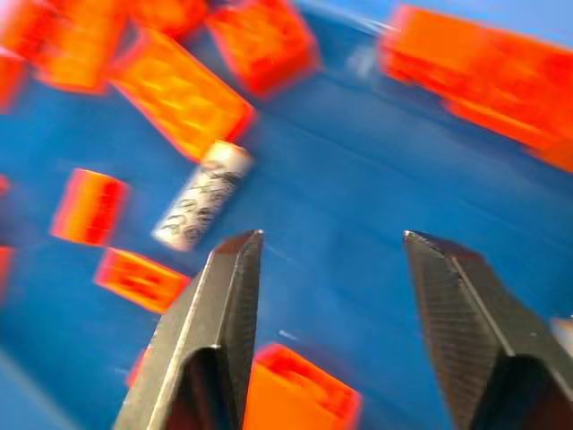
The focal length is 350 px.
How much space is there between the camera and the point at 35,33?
192mm

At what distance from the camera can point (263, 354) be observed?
12.8 centimetres

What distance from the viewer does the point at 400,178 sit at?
137 millimetres

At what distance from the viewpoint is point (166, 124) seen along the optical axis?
0.156 m

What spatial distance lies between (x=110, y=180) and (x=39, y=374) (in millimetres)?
91

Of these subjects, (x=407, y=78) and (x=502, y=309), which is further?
(x=407, y=78)

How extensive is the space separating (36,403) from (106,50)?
0.169 metres

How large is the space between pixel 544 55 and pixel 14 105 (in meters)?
0.245

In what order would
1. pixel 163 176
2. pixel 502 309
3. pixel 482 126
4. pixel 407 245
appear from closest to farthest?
pixel 502 309
pixel 407 245
pixel 482 126
pixel 163 176

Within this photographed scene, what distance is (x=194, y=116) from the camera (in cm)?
15.4

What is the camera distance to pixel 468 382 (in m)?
0.067

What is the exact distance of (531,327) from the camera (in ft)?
0.204

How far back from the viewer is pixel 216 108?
0.500ft

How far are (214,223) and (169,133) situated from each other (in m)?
0.045

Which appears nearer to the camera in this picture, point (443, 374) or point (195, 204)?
point (443, 374)

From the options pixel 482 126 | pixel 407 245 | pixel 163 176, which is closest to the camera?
pixel 407 245

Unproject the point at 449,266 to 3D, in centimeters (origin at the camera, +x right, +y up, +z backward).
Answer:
(3.6, -1.1, -7.6)

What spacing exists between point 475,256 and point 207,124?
0.380 feet

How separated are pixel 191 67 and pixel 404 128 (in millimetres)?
96

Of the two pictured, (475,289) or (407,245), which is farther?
(407,245)

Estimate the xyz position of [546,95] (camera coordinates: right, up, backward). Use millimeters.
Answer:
(88, 39, -115)

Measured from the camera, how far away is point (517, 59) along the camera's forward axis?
118 mm

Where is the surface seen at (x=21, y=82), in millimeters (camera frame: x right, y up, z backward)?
(-142, 72, -191)
